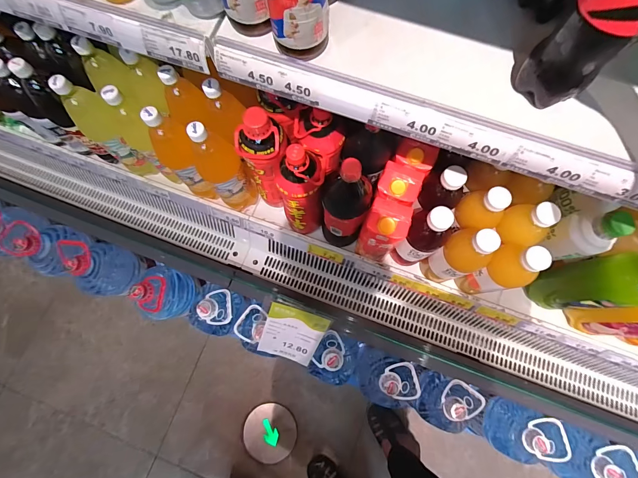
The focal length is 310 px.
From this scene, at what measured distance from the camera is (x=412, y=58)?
0.39 meters

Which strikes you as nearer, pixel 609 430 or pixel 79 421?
pixel 609 430

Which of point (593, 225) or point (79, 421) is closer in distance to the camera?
point (593, 225)

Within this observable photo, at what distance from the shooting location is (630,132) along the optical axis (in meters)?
0.36

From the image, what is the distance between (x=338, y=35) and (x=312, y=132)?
158mm

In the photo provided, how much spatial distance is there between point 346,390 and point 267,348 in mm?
389

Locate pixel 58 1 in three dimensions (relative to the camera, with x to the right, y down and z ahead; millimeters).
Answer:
(-349, -318, 412)

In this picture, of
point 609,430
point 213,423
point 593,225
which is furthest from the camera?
point 213,423

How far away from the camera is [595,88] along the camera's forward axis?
0.37m

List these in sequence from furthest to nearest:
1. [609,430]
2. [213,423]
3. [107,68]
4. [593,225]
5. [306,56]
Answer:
[213,423] > [609,430] > [107,68] > [593,225] > [306,56]

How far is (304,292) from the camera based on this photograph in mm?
810

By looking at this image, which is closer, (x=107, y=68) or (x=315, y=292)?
(x=107, y=68)

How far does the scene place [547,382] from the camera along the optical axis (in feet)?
2.63

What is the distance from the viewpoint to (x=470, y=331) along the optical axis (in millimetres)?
807

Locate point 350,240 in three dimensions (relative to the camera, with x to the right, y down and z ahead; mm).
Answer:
(74, 3, 719)

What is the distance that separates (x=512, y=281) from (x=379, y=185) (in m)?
0.29

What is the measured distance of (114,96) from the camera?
517mm

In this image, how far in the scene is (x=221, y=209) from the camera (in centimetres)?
76.0

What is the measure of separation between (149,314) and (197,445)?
556mm

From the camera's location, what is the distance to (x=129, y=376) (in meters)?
1.05

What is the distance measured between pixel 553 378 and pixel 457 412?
288 mm

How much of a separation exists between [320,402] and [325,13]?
1.04m

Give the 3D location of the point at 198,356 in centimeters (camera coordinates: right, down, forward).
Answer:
(-41.0, 40.0, 105.3)
